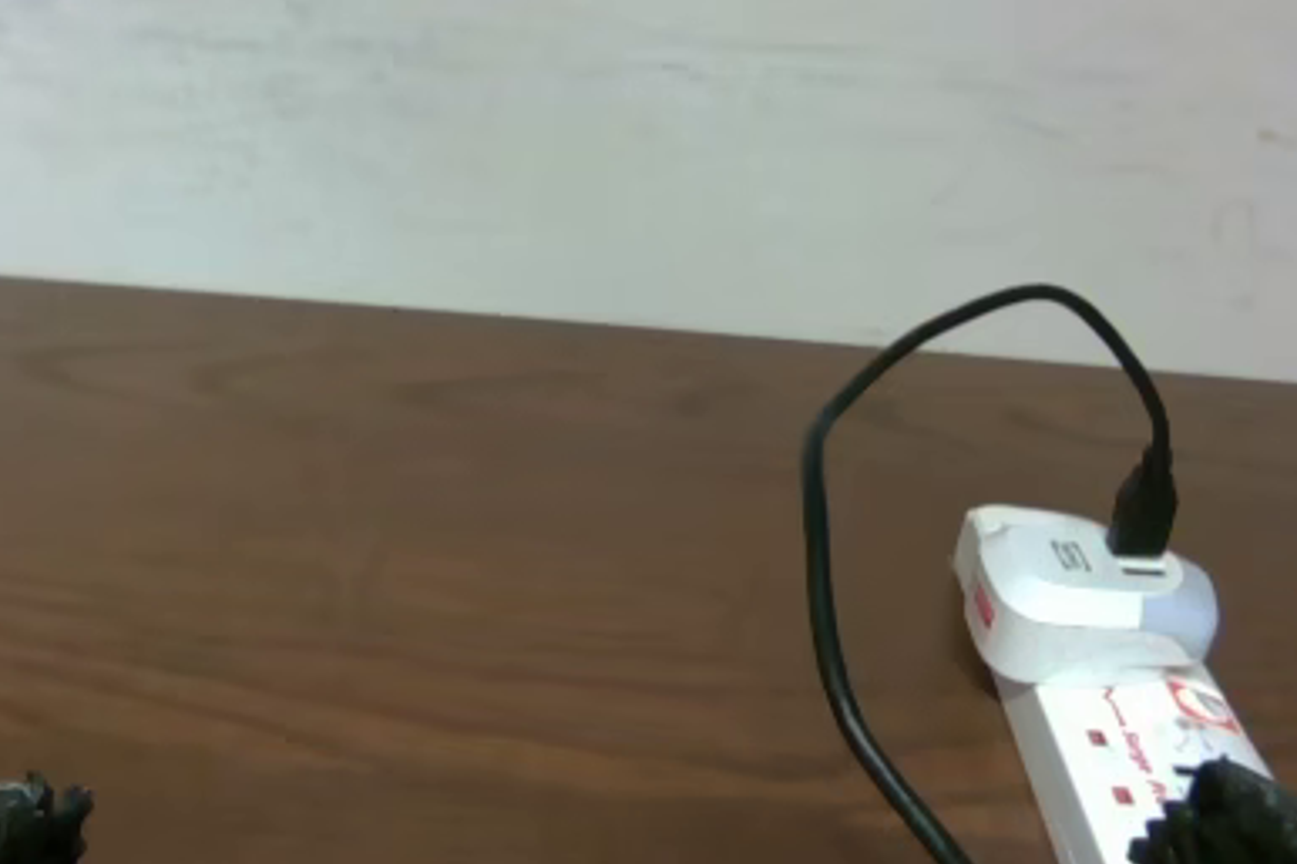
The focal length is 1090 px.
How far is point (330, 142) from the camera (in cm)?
57.0
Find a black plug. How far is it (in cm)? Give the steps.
Position in the image: (1140, 522)
Edges: (1133, 557), (1159, 452)
Apparent size = sqrt((1159 - 1133)**2 + (557 - 452)**2) = 108 px
True size ~ 3.4 cm
Depth = focal length * true size / apparent size = 1090 * 3.4 / 108 = 34.3 cm
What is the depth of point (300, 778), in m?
0.320
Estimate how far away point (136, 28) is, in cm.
55.0
